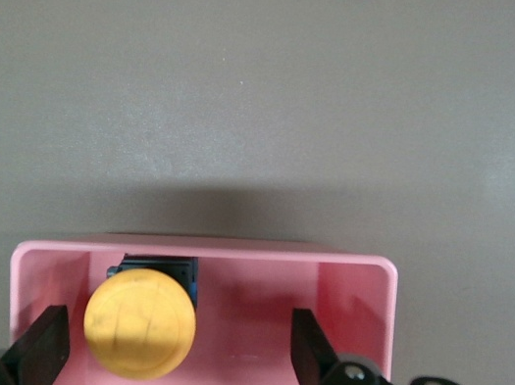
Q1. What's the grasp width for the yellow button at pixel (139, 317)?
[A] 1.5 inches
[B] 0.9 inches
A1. A

